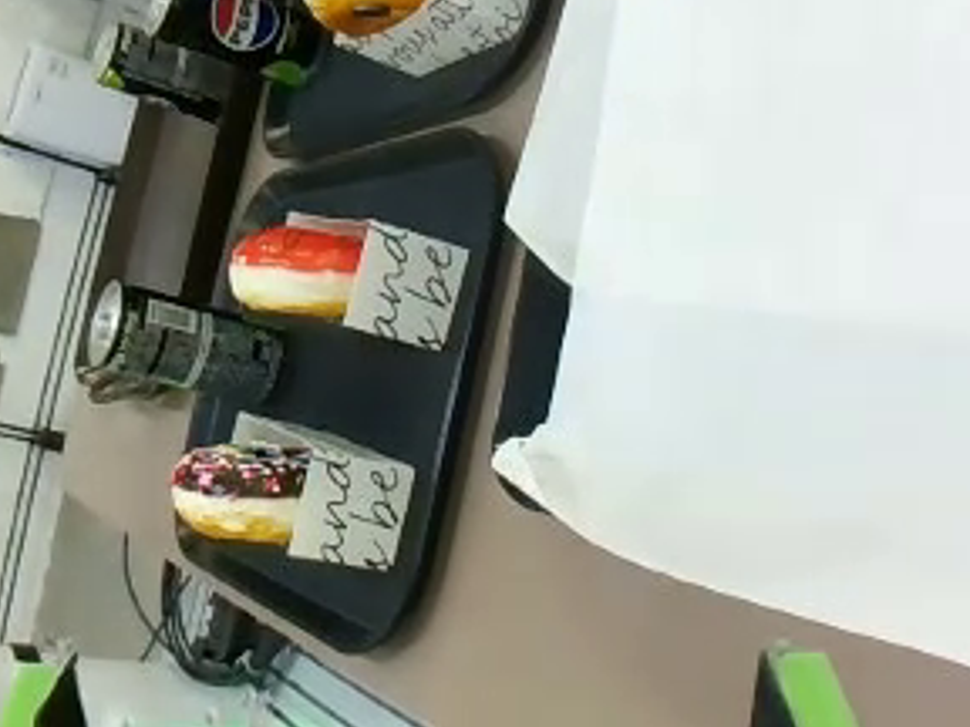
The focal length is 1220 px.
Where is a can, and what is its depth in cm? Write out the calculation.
Pixel: (146, 344)
Endpoints: (86, 331), (270, 383)
Span in the image = √((270 - 86)² + (383 - 331)²) = 191 px
True span ≈ 11.9 cm
Depth = focal length × true span / span in the image = 1220 × 11.9 / 191 = 76.0 cm
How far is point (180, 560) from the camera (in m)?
0.820
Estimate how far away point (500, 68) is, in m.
0.598
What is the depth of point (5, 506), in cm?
391.8
